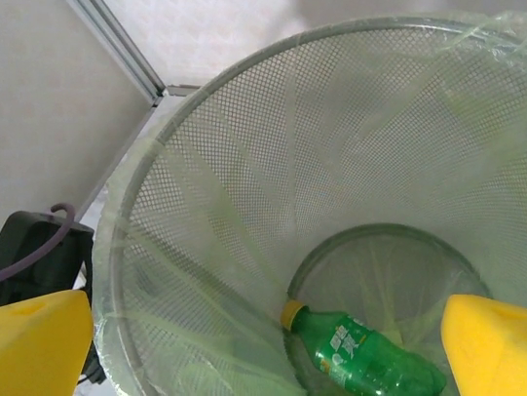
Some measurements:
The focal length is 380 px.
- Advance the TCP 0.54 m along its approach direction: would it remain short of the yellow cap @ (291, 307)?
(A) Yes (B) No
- (B)
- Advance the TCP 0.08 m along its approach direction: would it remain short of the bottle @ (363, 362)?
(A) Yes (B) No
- (A)
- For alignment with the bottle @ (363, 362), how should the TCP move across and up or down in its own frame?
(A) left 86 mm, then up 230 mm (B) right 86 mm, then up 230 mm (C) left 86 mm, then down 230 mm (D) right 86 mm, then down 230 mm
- (D)
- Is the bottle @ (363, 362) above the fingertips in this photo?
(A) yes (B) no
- (B)
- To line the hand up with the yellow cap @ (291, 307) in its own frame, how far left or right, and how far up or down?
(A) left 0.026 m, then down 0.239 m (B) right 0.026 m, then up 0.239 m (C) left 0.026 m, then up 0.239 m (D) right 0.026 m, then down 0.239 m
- (D)
